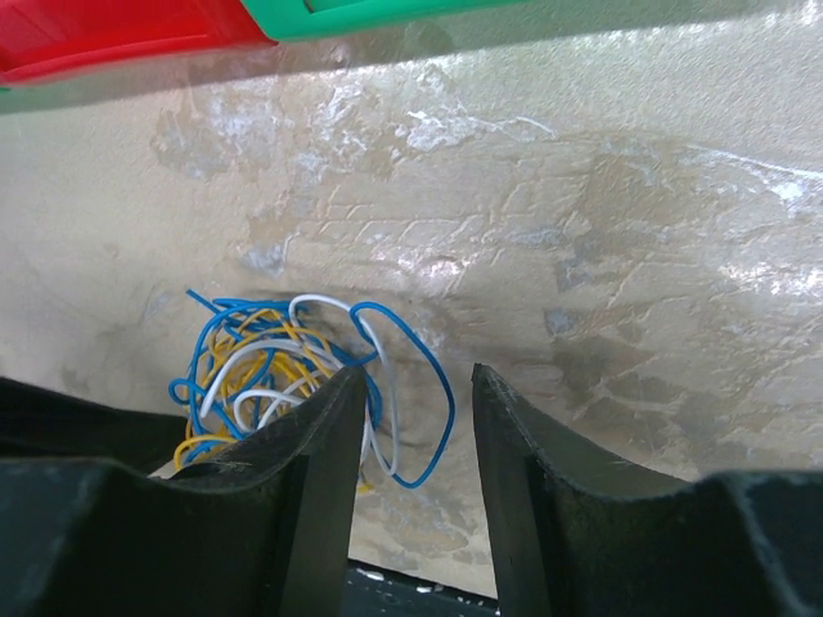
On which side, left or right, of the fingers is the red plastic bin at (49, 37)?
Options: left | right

left

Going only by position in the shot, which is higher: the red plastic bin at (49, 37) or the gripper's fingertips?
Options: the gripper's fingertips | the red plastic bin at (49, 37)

the red plastic bin at (49, 37)

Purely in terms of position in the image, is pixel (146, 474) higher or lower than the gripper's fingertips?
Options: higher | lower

lower

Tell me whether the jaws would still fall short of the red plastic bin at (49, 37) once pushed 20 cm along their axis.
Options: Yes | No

No

